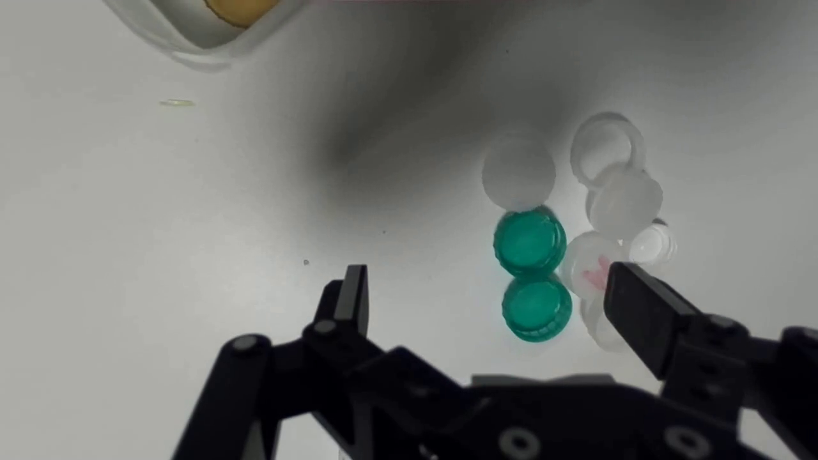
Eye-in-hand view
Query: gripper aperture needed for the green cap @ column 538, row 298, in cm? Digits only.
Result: 4.1
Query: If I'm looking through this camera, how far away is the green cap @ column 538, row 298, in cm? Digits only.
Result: 25.9
